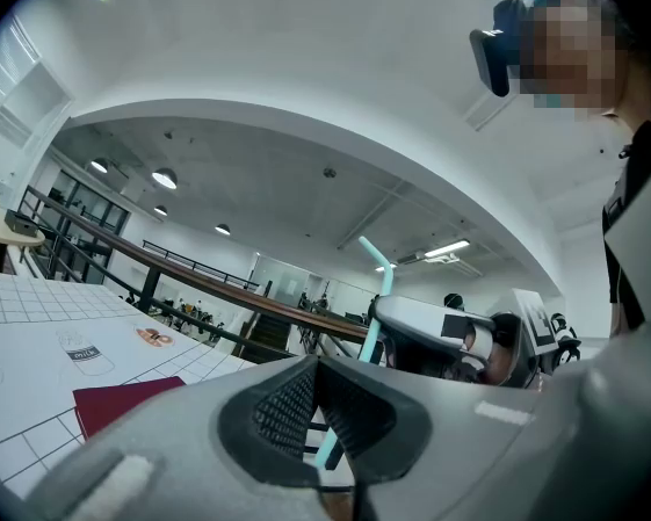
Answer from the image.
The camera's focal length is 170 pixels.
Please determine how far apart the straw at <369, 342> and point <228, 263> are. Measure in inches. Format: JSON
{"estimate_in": 219.1}
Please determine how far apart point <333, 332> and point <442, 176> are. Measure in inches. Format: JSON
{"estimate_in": 51.0}
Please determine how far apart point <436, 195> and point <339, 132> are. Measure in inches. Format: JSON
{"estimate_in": 35.1}
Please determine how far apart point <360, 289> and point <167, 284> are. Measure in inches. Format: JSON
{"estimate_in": 234.2}
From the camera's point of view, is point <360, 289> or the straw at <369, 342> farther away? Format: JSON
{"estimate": "point <360, 289>"}
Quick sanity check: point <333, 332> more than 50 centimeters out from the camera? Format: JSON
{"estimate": true}
